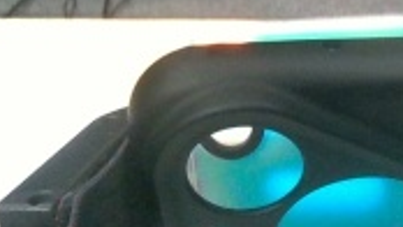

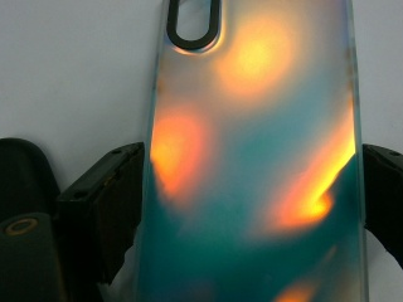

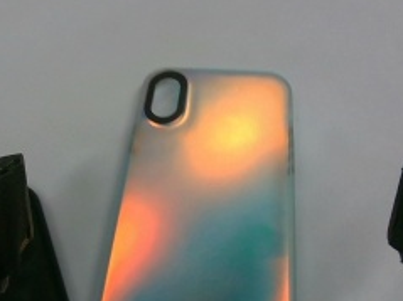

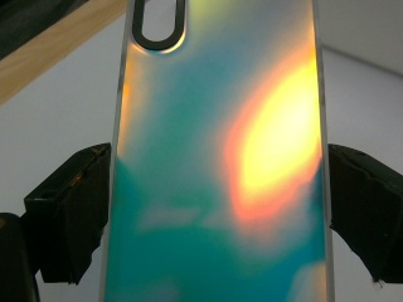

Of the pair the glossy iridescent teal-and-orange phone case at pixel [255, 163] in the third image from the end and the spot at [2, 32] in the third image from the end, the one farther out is the spot at [2, 32] in the third image from the end.
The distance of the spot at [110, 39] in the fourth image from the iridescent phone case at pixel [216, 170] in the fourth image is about 29.1 cm.
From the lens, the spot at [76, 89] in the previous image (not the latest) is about 19.5 cm away.
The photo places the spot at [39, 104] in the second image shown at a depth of 11.4 cm.
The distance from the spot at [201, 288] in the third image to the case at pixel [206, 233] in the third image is 2.3 cm.
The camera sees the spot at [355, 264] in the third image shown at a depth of 15.6 cm.
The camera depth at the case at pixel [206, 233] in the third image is 15.5 cm.
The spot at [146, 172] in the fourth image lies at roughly 8.2 cm from the camera.
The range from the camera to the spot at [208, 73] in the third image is 19.5 cm.
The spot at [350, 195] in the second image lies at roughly 7.8 cm from the camera.
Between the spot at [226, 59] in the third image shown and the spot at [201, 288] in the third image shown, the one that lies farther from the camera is the spot at [226, 59] in the third image shown.
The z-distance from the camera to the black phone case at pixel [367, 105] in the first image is 7.1 cm.
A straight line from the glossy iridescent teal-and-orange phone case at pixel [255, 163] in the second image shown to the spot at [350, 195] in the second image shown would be 3.0 cm long.
